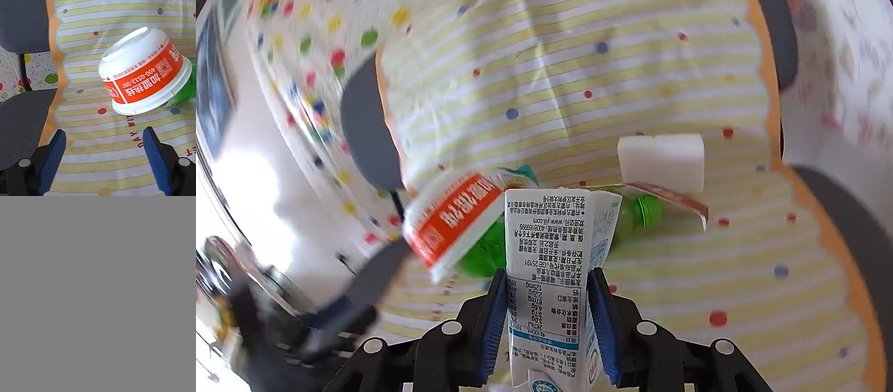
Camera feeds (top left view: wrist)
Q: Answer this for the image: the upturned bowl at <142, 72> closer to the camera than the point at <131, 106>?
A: yes
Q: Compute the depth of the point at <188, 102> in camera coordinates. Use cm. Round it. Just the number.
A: 23
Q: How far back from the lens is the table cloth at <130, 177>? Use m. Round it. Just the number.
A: 0.16
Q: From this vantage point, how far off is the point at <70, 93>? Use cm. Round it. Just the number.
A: 33
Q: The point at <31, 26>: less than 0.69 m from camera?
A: yes
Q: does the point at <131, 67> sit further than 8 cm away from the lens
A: yes
